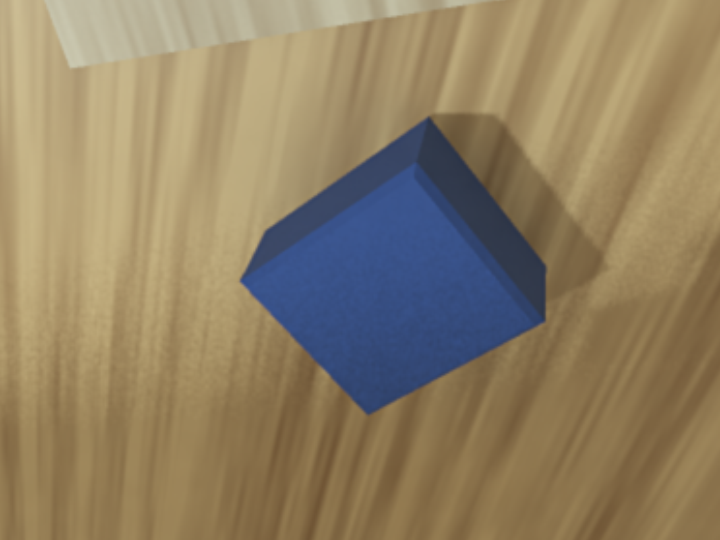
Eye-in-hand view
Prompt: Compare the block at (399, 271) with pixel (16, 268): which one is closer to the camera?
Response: The block at (399, 271) is nearer the lens.

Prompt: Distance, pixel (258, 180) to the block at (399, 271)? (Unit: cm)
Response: ~3.5 cm

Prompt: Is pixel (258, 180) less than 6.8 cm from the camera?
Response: No

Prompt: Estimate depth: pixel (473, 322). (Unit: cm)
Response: About 15.3 cm.

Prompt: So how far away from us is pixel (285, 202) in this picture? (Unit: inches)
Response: Estimated at 6.7 in.

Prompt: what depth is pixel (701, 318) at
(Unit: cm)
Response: Around 16.8 cm.

